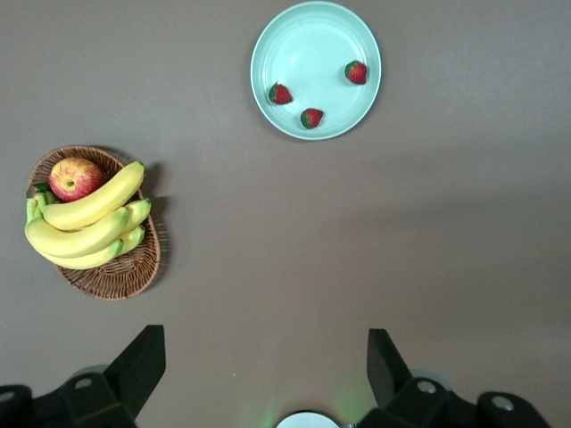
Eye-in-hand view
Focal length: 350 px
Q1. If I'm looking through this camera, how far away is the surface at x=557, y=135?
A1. It's about 55.4 centimetres away.

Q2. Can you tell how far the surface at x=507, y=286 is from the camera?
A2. Approximately 61.8 centimetres.

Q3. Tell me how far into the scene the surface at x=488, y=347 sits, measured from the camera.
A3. That's 64.8 centimetres.

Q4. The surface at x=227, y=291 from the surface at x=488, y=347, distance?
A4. Roughly 50.3 centimetres in a straight line.

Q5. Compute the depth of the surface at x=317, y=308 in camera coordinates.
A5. 64.5 centimetres from the camera.

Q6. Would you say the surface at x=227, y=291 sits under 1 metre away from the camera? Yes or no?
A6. yes

